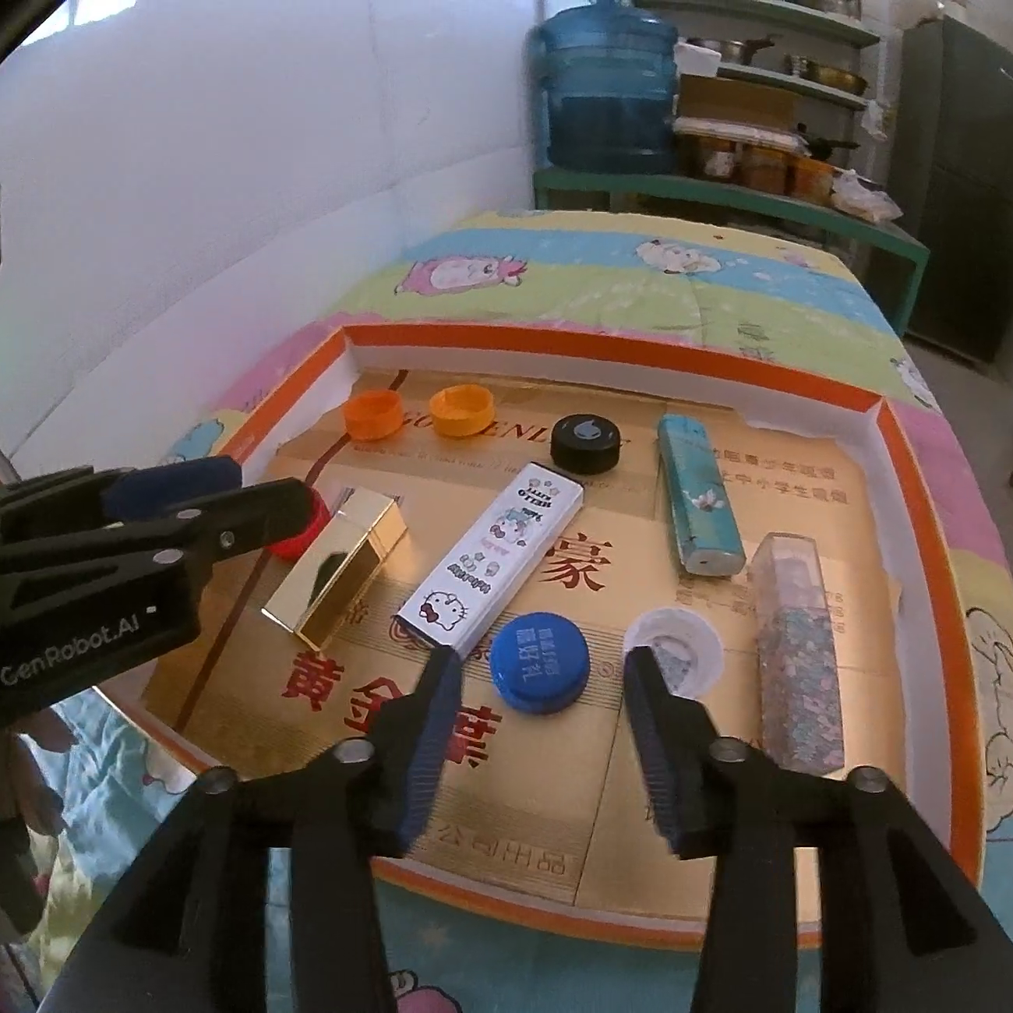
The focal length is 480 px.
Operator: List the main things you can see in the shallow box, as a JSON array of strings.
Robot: ["orange cap", "yellow-orange cap", "black cap", "red cap", "blue cap", "white cap", "shiny gold case", "white Hello Kitty case", "teal case with a flower", "clear case with small colourful pieces inside"]
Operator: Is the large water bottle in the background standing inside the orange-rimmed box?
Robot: No, it's on a green table.
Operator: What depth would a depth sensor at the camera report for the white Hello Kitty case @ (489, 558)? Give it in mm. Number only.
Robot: 156
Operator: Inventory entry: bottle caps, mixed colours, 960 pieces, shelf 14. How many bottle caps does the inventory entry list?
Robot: The entry lists 960 pieces.
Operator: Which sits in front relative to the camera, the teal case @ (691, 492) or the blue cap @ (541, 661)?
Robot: blue cap
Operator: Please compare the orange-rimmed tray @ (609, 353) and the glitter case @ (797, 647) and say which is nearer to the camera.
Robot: glitter case
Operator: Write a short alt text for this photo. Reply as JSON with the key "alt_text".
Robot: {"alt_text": "Robot grippers over a shallow orange-rimmed box holding bottle caps and small slim cases, on a table with a colourful cartoon cloth"}
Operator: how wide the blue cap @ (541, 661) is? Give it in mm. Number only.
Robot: 29
